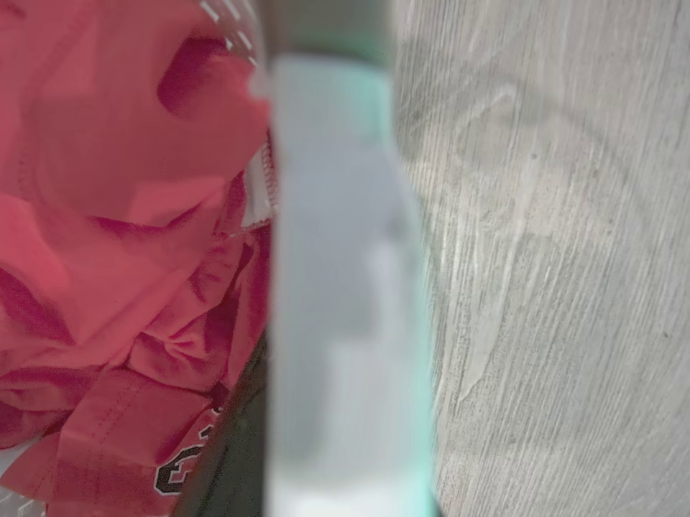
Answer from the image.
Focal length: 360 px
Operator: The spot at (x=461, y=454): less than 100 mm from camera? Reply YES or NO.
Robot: NO.
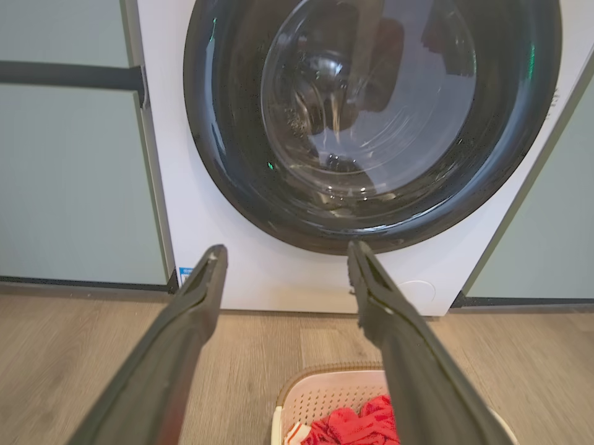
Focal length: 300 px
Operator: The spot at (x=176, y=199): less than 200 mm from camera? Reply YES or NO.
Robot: NO.
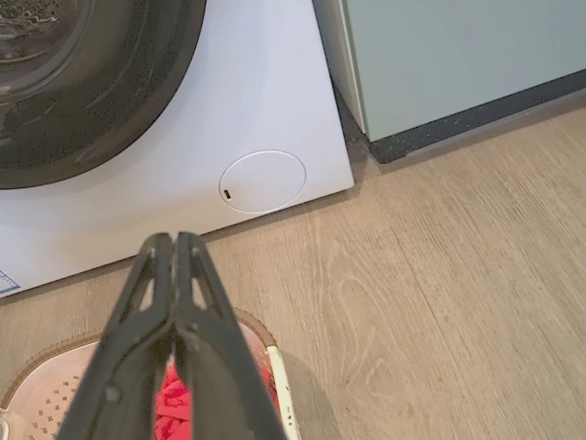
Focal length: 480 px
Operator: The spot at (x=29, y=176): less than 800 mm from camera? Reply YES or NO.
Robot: YES.
